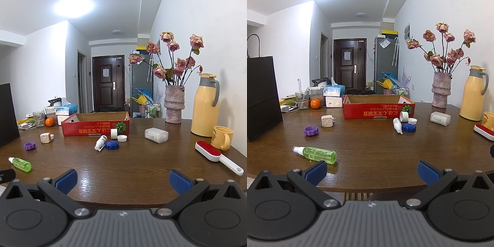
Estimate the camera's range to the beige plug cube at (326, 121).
~21.4 inches.

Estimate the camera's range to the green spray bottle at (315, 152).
~13.1 inches.

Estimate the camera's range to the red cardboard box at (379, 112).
~25.3 inches.

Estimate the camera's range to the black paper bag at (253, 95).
~16.6 inches.

